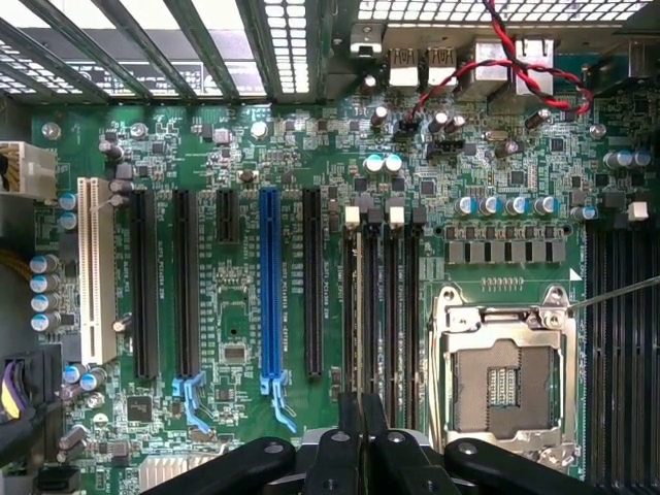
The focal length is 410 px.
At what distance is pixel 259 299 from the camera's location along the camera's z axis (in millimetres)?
202

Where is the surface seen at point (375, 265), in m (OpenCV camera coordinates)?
(0.023, 0.007, 0.202)

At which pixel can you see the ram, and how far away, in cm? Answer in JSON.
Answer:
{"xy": [358, 309], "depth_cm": 19.5}

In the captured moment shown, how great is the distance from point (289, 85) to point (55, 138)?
0.389 ft

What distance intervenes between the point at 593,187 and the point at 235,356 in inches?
7.92

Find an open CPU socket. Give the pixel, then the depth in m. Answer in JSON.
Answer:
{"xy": [505, 382], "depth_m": 0.205}

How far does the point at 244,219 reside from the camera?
201 millimetres

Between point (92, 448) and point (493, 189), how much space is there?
23.9 cm

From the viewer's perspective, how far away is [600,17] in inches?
6.41

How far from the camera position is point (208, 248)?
0.658 ft

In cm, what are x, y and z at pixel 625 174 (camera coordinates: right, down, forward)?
(15.2, -4.0, 20.7)

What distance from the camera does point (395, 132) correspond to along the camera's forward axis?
19.6 cm

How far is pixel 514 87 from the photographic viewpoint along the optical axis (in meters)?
0.175

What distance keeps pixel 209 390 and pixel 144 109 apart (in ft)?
0.466

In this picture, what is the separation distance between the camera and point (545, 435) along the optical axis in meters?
0.203

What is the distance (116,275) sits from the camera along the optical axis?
197 millimetres
